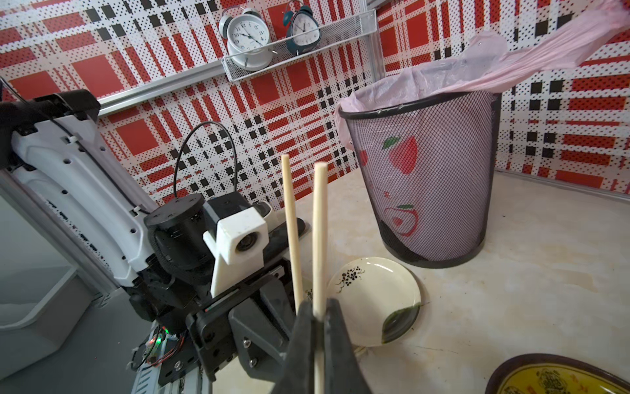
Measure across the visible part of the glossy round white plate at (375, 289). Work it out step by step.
Real size ≈ 14.5 cm
Edges: (356, 260), (398, 338)
Size in the image = √((398 − 356)² + (338 − 260)²) = 89 px
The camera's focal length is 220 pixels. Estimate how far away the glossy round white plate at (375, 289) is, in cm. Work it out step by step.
Depth = focal length × real size ÷ size in the image = 220 × 14.5 ÷ 89 = 35.8 cm
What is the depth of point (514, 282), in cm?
32.2
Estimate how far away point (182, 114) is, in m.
0.60
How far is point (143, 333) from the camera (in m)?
0.46
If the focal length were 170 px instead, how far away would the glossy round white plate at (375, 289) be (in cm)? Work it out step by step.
Depth = focal length × real size ÷ size in the image = 170 × 14.5 ÷ 89 = 27.7 cm
